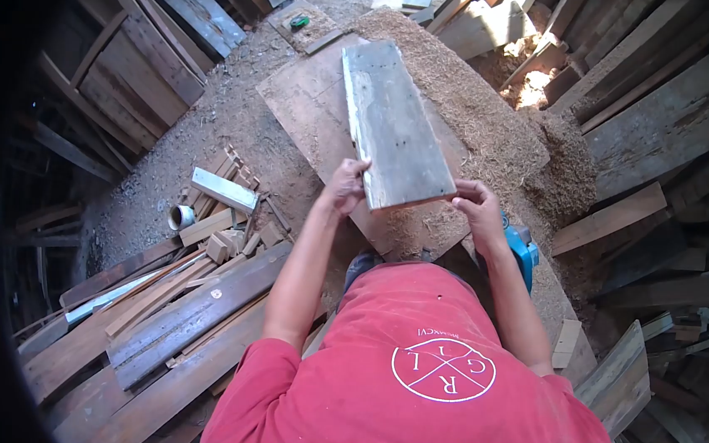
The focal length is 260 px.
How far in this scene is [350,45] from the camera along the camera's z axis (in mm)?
771

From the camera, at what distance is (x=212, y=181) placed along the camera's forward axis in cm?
146.0

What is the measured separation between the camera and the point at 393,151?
1.761ft

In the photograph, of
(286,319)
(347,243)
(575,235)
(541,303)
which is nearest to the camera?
(286,319)

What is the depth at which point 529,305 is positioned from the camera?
35.7 cm

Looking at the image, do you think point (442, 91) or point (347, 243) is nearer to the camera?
point (442, 91)

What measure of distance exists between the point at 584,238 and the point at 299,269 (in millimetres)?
1183

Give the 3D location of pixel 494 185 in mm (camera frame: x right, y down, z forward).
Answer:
(398, -108, 658)

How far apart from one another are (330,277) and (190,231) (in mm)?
1014

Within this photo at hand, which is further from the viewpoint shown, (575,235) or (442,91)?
(575,235)

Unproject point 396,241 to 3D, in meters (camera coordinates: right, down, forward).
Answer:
(0.118, 0.057, 0.713)

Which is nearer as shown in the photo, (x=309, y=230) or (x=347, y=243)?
(x=309, y=230)

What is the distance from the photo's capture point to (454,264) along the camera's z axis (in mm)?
1276

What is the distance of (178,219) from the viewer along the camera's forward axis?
150.3 centimetres

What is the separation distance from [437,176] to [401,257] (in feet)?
0.951

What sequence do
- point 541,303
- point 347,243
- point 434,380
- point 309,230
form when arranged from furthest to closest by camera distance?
point 347,243, point 541,303, point 309,230, point 434,380

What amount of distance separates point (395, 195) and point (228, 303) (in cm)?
91.8

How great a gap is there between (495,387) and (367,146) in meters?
0.509

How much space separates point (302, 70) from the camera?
819 millimetres

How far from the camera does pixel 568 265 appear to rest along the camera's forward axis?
3.062 feet

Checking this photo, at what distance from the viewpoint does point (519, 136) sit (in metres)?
0.650

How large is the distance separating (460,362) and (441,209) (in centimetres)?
52.2

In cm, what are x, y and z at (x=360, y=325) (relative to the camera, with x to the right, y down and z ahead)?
(0.5, 13.5, 31.7)
